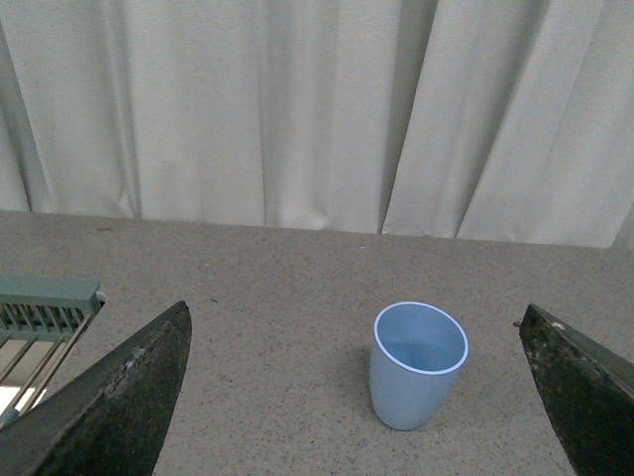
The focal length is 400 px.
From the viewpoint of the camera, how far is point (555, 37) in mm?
490

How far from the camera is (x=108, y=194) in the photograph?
65.0 cm

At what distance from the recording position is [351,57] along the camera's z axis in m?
0.518

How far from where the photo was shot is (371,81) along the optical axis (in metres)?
0.532

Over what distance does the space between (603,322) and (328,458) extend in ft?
1.351

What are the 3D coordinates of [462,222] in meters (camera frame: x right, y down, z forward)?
(0.237, -0.035, 0.645)

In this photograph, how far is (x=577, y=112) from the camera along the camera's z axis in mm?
549

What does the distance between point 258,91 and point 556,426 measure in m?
0.541

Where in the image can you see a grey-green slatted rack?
(40, 317)

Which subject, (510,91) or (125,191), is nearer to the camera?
(510,91)

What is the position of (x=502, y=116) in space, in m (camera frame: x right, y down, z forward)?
(0.267, -0.183, 0.565)

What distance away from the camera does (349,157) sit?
1.955 feet

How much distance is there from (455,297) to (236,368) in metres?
0.303

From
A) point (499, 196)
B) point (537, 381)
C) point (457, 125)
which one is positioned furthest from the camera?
point (499, 196)

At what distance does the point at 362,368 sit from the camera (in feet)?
1.397

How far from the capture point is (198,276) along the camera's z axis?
535 mm

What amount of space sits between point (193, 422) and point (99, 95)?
47.7 centimetres

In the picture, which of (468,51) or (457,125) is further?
(457,125)
